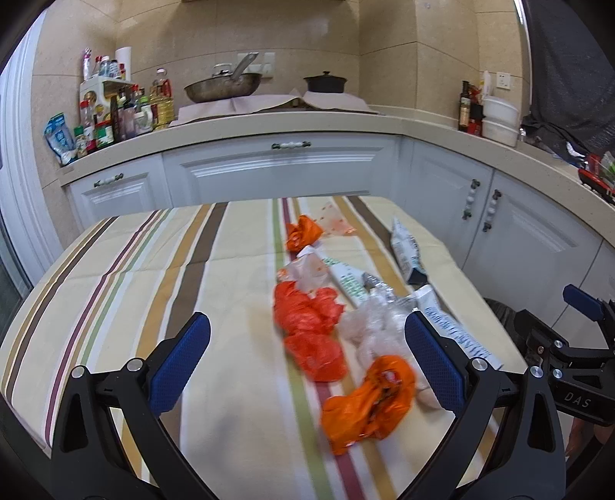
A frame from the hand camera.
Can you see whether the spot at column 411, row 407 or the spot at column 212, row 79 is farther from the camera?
the spot at column 212, row 79

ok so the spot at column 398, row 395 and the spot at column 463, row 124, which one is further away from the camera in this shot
the spot at column 463, row 124

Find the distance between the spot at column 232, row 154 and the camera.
about 62.6 centimetres

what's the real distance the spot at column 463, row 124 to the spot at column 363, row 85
about 59.2 centimetres

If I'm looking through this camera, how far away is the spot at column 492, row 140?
about 68.1 centimetres

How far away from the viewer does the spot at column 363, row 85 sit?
about 104.6 centimetres

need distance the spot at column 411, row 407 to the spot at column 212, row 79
about 95.3 centimetres

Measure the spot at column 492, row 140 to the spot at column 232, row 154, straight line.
about 99.4 centimetres

